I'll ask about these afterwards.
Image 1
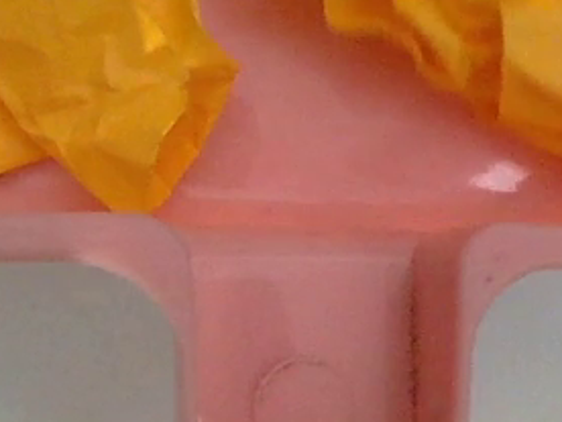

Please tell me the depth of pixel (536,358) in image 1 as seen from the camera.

191 millimetres.

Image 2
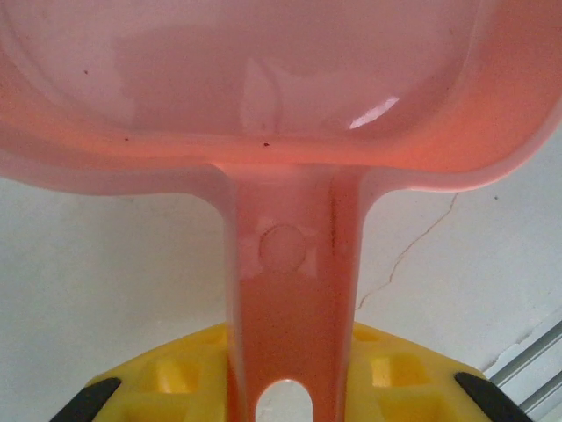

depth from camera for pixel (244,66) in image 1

That's 106 millimetres.

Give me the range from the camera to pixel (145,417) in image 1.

I'd say 167 millimetres.

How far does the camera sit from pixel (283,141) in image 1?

Approximately 106 millimetres.

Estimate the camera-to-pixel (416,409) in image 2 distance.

Maybe 60 millimetres.

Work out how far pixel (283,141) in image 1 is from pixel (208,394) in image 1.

It comes to 46 millimetres.

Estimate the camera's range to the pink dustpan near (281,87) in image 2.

I'd estimate 91 millimetres.

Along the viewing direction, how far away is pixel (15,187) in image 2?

Roughly 81 millimetres.

